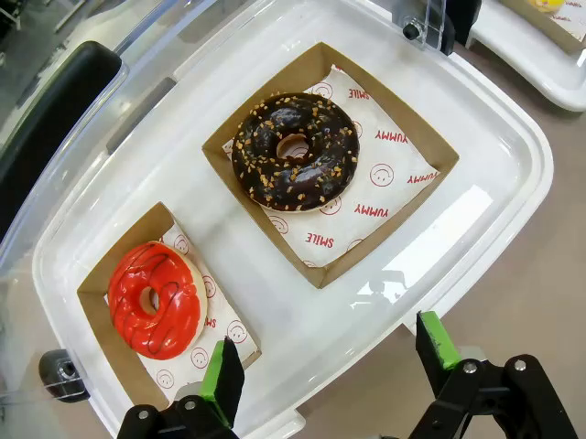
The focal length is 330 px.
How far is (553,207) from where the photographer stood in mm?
211

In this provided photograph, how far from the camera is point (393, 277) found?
0.743 feet

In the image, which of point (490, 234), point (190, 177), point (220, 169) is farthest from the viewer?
point (190, 177)

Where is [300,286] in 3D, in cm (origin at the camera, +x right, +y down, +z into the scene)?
(0.6, 4.6, 24.0)

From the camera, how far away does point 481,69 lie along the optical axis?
9.29 inches

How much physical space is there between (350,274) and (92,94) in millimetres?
198

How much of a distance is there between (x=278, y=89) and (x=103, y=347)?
10.54 inches

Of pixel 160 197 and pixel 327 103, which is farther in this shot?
pixel 160 197

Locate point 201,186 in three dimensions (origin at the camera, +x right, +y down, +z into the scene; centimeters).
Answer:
(-7.5, -3.2, 26.8)

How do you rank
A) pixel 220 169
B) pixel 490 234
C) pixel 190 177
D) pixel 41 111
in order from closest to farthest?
pixel 41 111
pixel 490 234
pixel 220 169
pixel 190 177

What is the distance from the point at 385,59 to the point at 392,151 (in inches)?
3.19

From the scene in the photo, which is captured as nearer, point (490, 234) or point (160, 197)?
point (490, 234)

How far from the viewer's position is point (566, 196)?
209 millimetres

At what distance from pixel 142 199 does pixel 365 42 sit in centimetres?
24.0

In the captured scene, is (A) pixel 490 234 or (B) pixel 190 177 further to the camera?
(B) pixel 190 177

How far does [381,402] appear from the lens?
0.224 metres

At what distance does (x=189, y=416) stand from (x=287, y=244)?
0.159 meters

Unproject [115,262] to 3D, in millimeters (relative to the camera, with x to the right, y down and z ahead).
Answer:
(-155, 33, 262)

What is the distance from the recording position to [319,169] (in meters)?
0.216

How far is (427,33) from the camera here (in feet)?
0.671

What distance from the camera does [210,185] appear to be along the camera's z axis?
26.6 centimetres

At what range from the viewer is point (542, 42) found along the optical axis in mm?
218

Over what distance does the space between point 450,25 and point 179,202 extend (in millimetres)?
256
